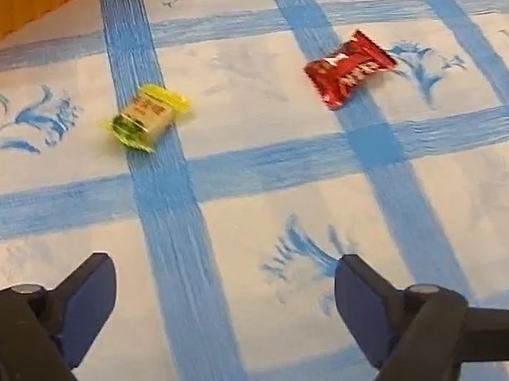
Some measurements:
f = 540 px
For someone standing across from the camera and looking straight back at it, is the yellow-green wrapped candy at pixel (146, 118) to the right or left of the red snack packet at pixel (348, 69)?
Right
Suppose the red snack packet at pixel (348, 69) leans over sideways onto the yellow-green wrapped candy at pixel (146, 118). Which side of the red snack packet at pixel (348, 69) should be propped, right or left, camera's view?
Left
